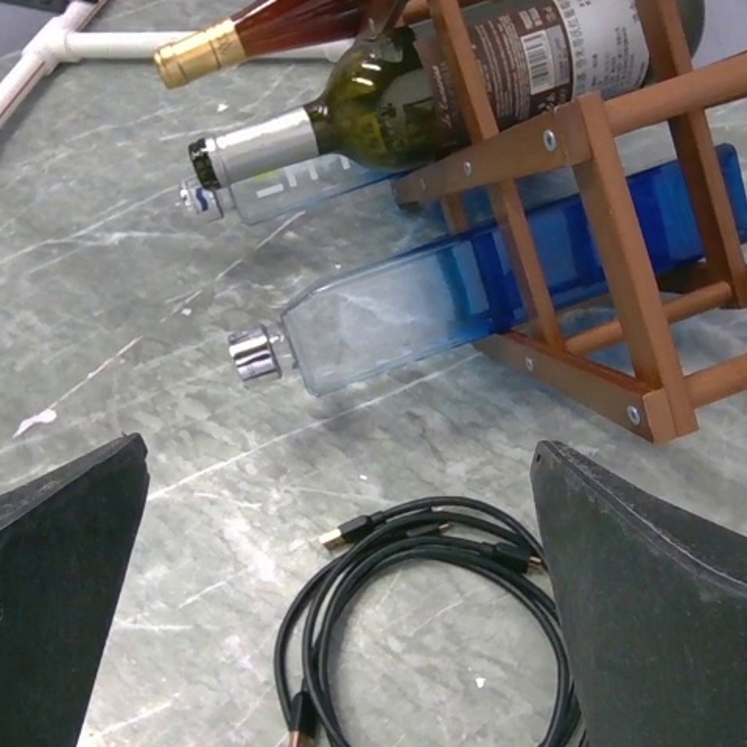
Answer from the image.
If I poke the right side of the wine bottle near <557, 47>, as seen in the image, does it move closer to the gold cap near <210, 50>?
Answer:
yes
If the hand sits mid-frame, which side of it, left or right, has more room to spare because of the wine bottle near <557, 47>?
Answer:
left
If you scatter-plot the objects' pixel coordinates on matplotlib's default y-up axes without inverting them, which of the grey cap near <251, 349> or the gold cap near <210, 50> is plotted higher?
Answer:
the grey cap
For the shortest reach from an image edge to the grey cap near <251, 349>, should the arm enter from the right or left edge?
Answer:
left
